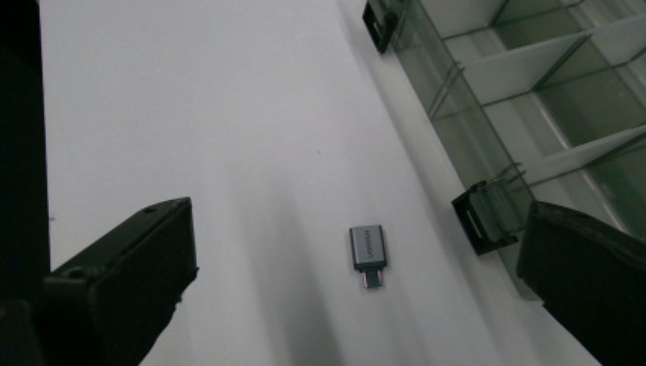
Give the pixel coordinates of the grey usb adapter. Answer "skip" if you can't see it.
(369, 252)

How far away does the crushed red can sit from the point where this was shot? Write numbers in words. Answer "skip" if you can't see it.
skip

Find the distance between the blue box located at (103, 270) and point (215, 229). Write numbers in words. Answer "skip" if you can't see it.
skip

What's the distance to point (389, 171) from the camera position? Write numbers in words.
Seventeen centimetres

